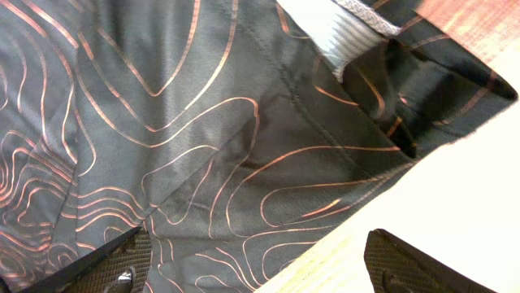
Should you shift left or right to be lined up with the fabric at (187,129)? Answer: left
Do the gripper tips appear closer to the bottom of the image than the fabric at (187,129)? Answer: yes
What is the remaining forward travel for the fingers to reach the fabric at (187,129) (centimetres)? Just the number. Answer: 7.2
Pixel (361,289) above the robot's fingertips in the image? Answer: no
